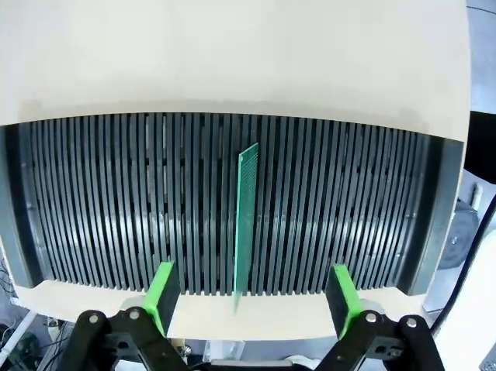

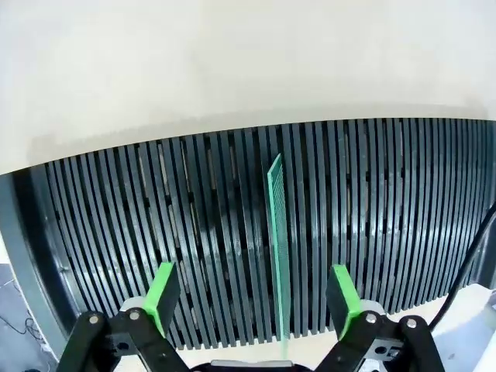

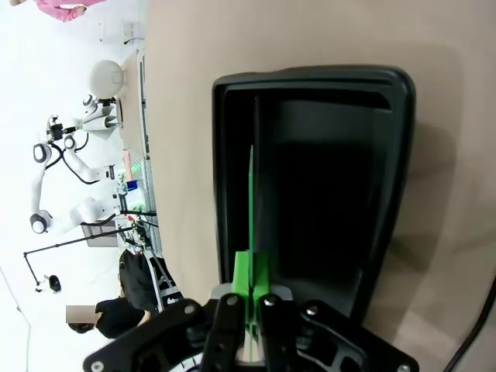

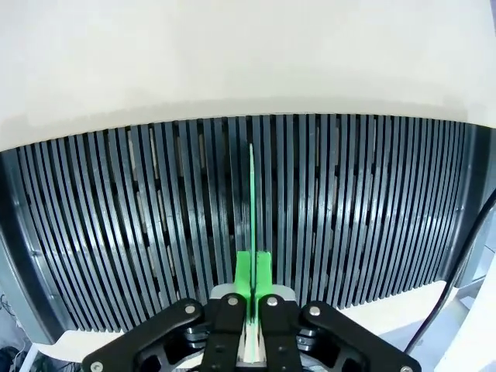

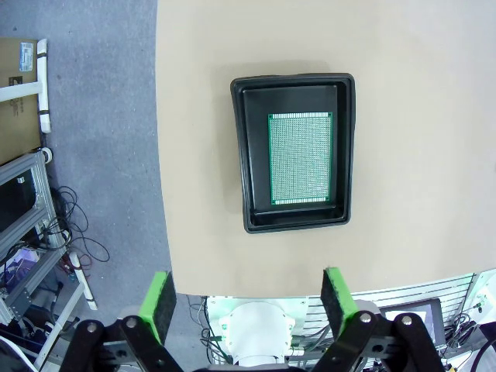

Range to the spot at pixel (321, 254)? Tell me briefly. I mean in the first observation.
The camera is 0.267 metres from the spot at pixel (321, 254).
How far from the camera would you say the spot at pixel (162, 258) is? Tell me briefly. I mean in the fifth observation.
It's about 1.513 metres away.
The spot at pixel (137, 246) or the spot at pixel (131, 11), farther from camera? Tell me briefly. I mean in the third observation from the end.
That would be the spot at pixel (131, 11).
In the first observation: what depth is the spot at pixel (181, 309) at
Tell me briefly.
Estimated at 0.295 metres.
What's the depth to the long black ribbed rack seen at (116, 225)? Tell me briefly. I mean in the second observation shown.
Roughly 0.186 metres.
